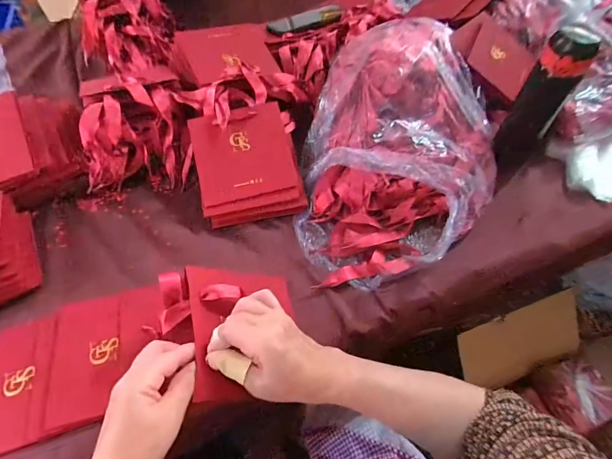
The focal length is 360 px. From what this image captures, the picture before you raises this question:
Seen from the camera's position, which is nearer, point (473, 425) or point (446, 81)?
point (473, 425)

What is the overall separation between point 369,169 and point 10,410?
519mm

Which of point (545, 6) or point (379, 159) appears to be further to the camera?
point (545, 6)

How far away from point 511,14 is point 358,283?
0.689m

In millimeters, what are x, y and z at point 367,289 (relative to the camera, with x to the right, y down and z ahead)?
(82, 79, 475)

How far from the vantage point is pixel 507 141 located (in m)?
0.620

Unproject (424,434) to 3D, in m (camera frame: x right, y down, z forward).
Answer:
(0.119, 0.205, 0.365)

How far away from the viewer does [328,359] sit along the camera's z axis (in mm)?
358

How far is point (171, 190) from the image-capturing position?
587 mm

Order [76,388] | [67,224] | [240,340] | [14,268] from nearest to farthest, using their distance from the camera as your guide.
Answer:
[240,340]
[76,388]
[14,268]
[67,224]

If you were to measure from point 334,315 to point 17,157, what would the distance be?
1.665ft

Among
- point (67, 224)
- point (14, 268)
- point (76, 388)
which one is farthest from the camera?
point (67, 224)

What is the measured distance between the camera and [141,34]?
0.716m

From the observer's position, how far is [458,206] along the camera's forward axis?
46.3 centimetres

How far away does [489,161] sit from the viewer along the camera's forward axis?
0.562 meters

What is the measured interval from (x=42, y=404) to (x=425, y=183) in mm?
539

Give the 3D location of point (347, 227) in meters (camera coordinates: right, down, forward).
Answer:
(0.061, -0.004, 0.531)

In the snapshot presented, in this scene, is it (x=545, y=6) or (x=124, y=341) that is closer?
(x=124, y=341)

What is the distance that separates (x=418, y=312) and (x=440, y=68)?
1.285 feet

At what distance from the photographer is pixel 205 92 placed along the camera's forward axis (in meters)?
0.556

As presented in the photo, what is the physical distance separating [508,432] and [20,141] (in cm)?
70.0

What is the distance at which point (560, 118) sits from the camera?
63.9 centimetres

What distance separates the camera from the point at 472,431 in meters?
0.343
